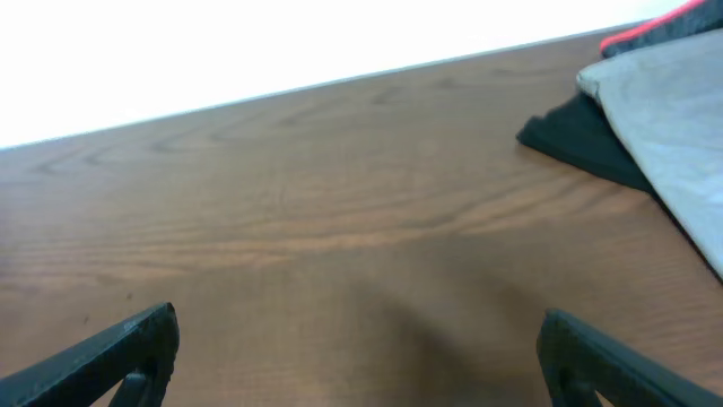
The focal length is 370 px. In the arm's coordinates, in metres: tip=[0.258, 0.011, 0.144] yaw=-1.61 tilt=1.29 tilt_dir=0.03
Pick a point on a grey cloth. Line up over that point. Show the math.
Grey cloth: at (653, 86)
Spot straight below the gripper: below the picture
Gap right in the picture: about 0.266 m
Gap up in the picture: about 0.295 m
Picture right, in the arm's axes = (cos(yaw), sin(yaw)) = (cos(-1.61), sin(-1.61)) = (-0.039, -0.999)
Picture up, in the arm's axes = (-sin(yaw), cos(yaw)) = (0.999, -0.039)
Move = gap right * picture right + gap up * picture up = 0.266 * (-0.039, -0.999) + 0.295 * (0.999, -0.039) = (0.284, -0.277) m
New position = tip + move = (0.258, 0.011) + (0.284, -0.277) = (0.542, -0.266) m
Distance to move = sqrt(0.284^2 + (-0.277)^2) = 0.397 m
Lined up to begin with (within 0.02 m)? 0.397 >= 0.02, so no
